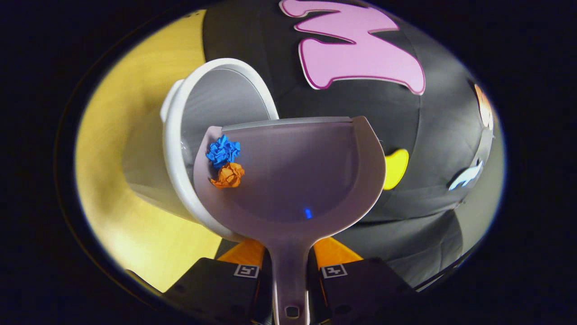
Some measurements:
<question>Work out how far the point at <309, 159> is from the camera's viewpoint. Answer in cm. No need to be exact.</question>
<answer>around 17 centimeters</answer>
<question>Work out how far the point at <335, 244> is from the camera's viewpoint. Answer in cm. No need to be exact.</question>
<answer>around 10 centimeters</answer>
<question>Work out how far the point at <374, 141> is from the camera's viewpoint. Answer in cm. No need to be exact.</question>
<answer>around 14 centimeters</answer>
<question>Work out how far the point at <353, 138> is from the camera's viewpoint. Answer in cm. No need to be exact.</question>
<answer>around 17 centimeters</answer>
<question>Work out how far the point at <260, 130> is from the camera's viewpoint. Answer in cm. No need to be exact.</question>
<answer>around 18 centimeters</answer>
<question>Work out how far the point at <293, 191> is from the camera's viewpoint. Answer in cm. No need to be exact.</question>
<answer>around 16 centimeters</answer>
